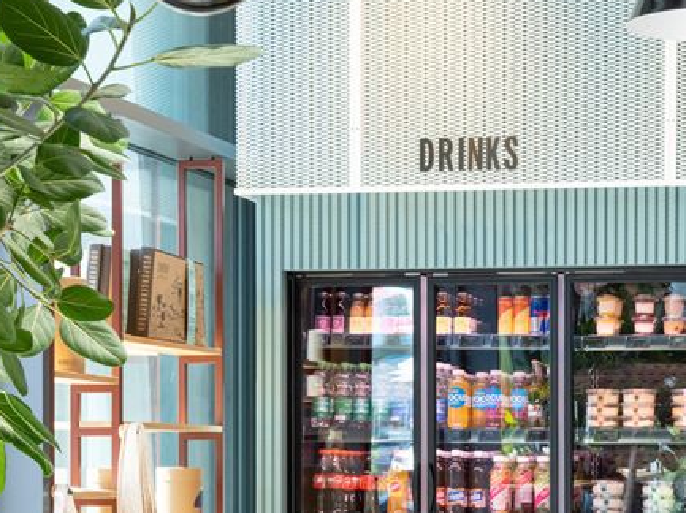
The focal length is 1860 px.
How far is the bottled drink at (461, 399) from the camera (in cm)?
700.8
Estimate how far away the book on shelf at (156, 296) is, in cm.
602.0
